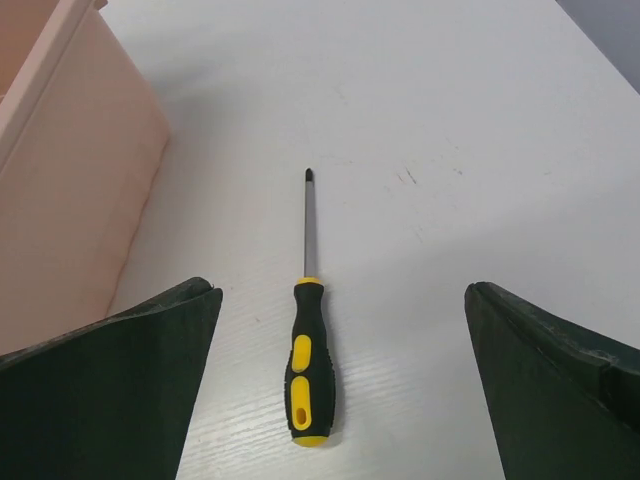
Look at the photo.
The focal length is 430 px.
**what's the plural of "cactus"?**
cacti or cactuses

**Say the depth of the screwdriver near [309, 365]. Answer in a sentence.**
Measured from the camera, the screwdriver near [309, 365] is 10.2 inches away.

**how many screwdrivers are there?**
just one

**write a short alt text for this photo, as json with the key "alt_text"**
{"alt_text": "a screwdriver lying on a pale surface between two dark gripper fingers, with part of a pinkish container at the left"}

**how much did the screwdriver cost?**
i can't tell what it cost from a photo.

